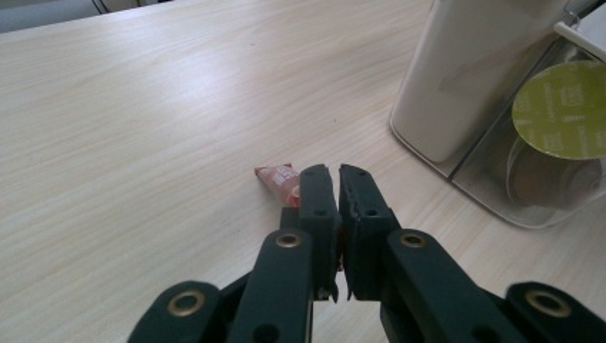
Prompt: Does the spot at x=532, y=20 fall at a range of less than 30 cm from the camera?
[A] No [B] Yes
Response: [B]

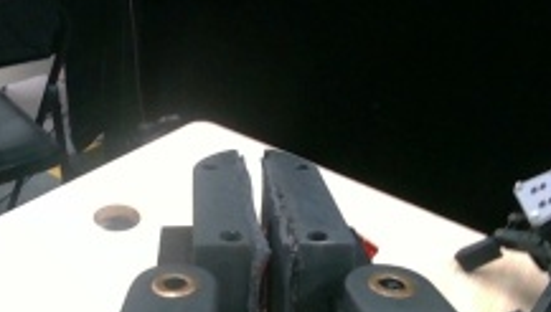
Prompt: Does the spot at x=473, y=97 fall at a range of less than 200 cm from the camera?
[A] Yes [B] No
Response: [A]

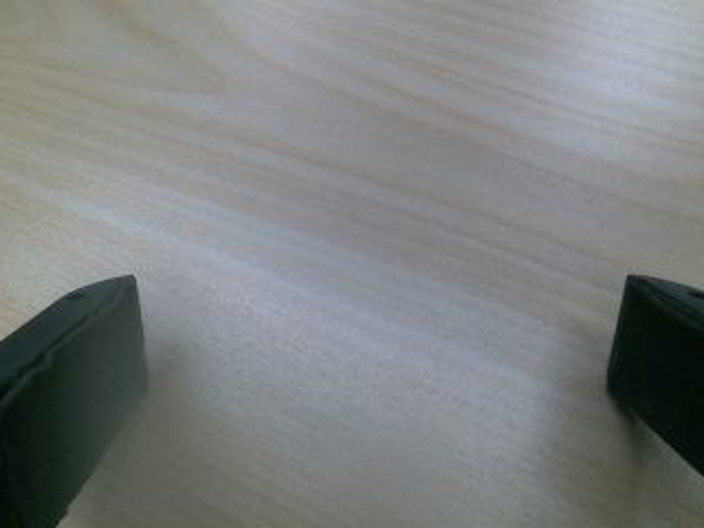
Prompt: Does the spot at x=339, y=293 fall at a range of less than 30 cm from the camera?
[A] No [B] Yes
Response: [B]

